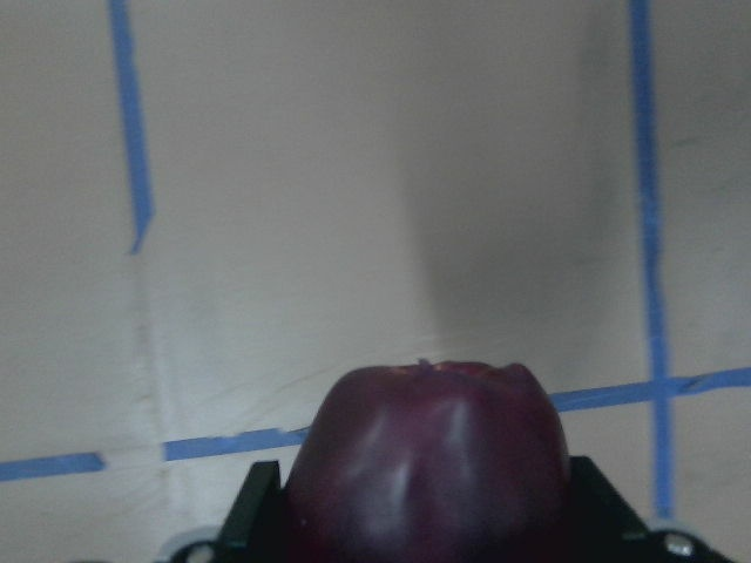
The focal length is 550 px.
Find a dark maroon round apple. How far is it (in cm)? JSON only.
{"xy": [428, 463], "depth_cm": 13.2}
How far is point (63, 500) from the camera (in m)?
0.274
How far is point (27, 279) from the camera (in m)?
0.264
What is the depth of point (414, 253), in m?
0.265
